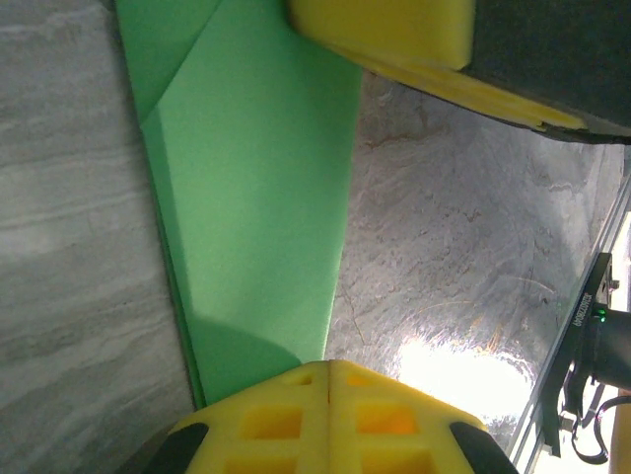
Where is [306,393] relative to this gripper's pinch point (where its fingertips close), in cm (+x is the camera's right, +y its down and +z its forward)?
(-0.4, -0.6, -2.0)

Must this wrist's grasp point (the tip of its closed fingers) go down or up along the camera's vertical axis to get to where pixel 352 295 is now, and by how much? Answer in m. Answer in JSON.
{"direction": "up", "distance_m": 0.019}

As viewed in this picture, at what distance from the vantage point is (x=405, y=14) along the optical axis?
60mm

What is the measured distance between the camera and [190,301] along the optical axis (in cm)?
7.0

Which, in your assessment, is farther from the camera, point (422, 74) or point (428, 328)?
point (428, 328)

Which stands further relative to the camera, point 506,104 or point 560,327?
point 560,327

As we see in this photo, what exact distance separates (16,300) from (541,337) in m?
0.278

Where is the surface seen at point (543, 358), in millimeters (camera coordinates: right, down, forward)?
(151, 82, 260)

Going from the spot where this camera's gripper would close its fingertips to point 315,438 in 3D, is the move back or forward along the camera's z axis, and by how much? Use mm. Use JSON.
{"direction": "back", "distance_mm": 34}

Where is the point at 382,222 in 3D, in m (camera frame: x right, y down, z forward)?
(0.018, -0.004, 0.112)

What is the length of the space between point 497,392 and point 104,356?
0.195 m

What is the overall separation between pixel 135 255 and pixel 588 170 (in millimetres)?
351

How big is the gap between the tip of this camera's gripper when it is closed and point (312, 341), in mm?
11

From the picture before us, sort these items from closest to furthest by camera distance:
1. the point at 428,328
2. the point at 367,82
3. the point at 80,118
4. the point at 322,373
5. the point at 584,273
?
1. the point at 80,118
2. the point at 322,373
3. the point at 367,82
4. the point at 428,328
5. the point at 584,273

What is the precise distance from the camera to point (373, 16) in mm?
64

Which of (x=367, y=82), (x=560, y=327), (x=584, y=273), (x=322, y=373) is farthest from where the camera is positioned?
(x=584, y=273)

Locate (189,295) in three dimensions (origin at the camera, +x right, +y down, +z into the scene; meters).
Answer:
(-0.024, 0.010, 0.070)

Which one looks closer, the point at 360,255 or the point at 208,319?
the point at 208,319

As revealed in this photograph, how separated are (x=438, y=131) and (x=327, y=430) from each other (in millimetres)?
104

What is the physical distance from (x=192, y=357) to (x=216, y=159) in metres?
0.037

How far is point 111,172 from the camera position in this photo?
6.0 cm

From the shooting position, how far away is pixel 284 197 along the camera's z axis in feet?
0.272

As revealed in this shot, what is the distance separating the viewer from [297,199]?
0.086m

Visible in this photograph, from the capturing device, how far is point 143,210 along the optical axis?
64mm

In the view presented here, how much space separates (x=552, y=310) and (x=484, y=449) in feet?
0.820

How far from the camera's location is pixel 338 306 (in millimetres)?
102

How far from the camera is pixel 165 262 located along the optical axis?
0.067m
